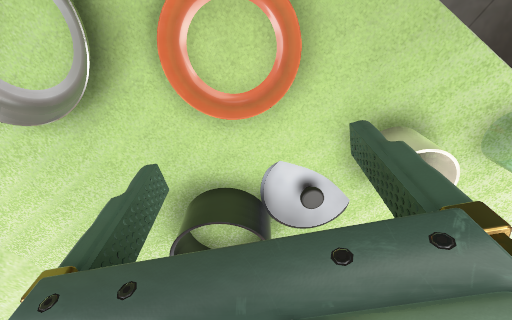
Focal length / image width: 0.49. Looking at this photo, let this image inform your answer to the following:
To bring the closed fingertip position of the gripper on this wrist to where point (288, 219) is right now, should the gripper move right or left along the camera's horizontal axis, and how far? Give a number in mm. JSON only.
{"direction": "right", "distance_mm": 59}

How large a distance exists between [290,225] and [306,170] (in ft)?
0.370

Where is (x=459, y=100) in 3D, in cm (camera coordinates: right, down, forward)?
(28.8, -8.4, 37.0)

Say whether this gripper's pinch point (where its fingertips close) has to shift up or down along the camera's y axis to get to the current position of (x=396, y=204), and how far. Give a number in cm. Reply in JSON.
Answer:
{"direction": "down", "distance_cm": 1.8}

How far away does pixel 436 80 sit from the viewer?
35.7cm

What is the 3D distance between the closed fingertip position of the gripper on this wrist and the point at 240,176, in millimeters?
280

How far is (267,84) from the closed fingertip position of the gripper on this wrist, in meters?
0.228

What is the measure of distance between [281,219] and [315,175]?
10.2cm

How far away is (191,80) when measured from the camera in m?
0.352

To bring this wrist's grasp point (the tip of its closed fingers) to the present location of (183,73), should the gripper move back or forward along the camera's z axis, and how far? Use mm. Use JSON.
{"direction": "forward", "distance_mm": 192}

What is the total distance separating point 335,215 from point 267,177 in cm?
14.7

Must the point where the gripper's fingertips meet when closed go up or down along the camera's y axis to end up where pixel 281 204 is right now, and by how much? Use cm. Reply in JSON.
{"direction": "down", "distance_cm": 7.8}

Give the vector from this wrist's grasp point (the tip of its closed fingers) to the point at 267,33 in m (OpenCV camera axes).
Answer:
(0.016, -0.158, 0.176)

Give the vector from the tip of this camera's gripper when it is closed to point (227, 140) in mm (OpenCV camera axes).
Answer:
(-42, -29, 246)

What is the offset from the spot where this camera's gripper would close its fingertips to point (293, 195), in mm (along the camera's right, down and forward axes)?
(65, 61, 290)

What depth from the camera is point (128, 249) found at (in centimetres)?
11.2

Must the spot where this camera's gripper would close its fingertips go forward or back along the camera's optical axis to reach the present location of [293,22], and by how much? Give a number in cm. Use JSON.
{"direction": "forward", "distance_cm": 14.6}

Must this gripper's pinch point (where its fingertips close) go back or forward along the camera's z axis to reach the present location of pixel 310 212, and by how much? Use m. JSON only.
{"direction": "forward", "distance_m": 0.307}

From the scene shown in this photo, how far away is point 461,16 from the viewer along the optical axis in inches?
39.99

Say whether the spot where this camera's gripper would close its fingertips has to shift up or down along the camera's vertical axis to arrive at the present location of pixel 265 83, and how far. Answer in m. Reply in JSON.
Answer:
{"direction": "up", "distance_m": 0.103}
